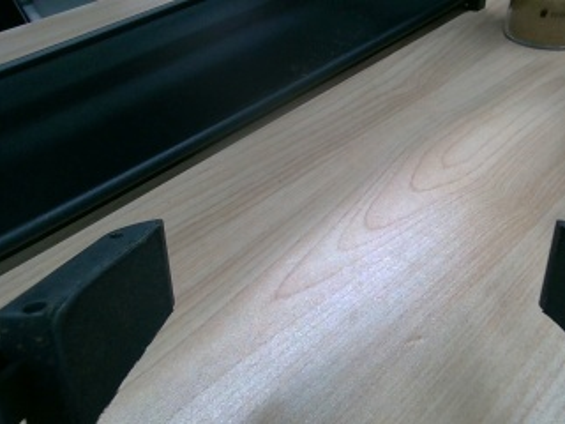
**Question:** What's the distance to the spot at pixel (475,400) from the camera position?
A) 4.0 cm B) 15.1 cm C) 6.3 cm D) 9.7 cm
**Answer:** D)

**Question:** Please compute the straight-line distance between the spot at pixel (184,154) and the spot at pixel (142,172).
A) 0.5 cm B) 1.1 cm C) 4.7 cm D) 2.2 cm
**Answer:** D)

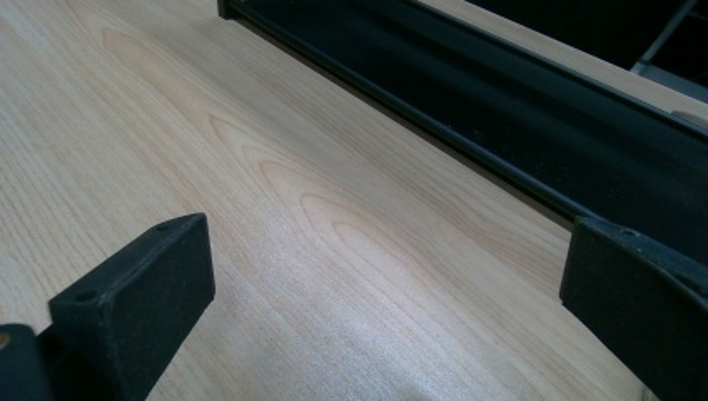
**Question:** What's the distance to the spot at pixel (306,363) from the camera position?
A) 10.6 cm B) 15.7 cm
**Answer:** B)

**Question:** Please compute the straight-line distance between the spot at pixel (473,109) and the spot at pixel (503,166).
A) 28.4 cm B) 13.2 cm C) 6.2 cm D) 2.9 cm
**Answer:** C)

